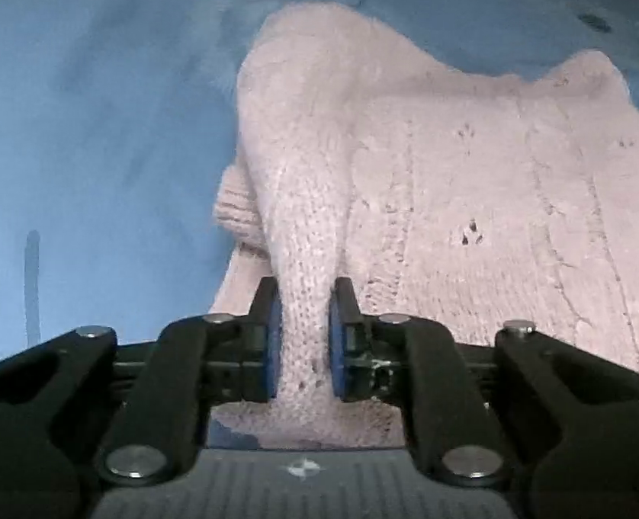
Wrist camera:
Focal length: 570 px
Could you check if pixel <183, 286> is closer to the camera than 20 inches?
yes
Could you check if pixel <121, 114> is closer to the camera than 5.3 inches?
no
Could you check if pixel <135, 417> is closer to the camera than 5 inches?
yes
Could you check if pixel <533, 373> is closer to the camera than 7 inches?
yes
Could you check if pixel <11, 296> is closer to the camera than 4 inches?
no
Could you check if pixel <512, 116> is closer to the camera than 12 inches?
yes
